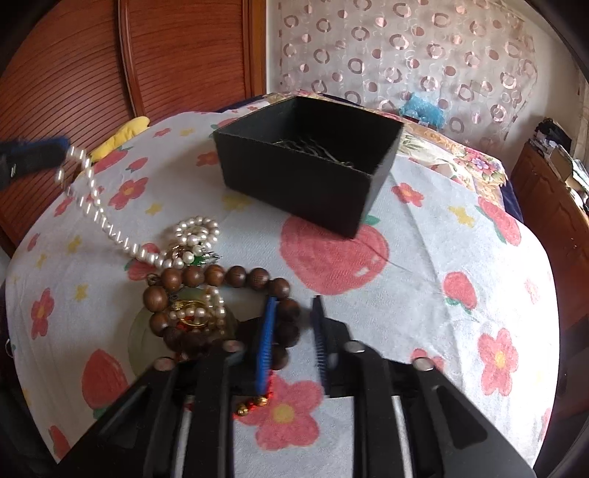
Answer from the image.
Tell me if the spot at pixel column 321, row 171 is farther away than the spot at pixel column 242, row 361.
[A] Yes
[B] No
[A] Yes
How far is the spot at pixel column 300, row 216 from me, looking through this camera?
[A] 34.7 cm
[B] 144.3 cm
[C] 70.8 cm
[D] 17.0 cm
[D] 17.0 cm
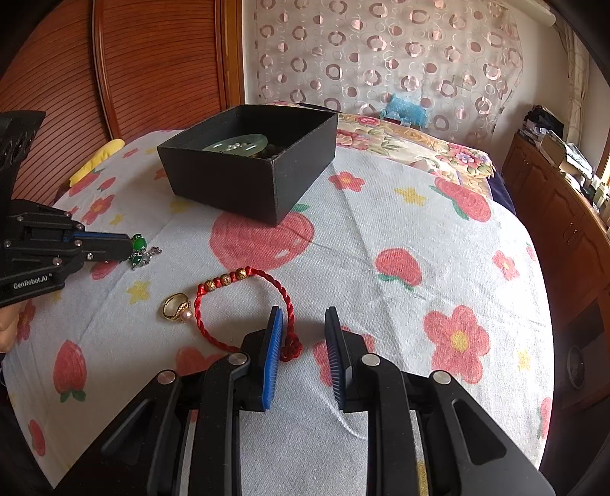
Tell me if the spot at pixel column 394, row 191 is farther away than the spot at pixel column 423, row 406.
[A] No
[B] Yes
[B] Yes
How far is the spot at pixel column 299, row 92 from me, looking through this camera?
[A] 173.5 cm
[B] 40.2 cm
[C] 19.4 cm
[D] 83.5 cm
[A] 173.5 cm
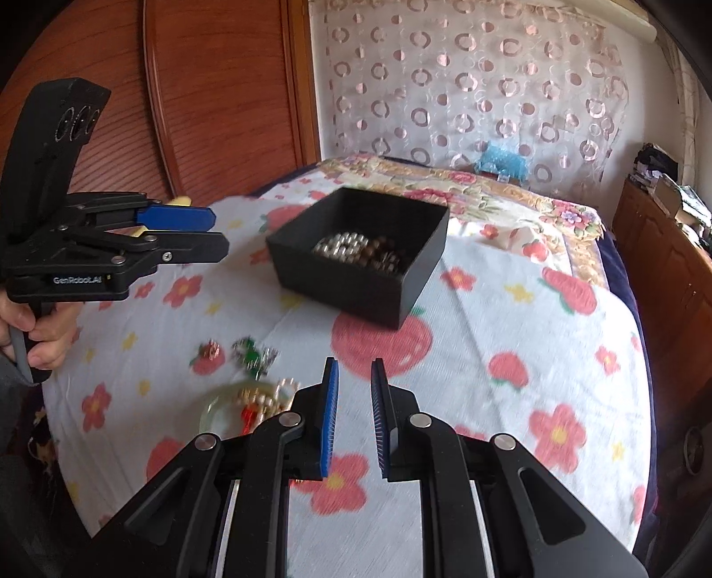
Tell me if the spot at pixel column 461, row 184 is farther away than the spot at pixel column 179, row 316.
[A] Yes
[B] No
[A] Yes
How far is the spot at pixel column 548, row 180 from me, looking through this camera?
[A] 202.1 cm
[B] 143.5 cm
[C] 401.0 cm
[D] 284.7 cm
[B] 143.5 cm
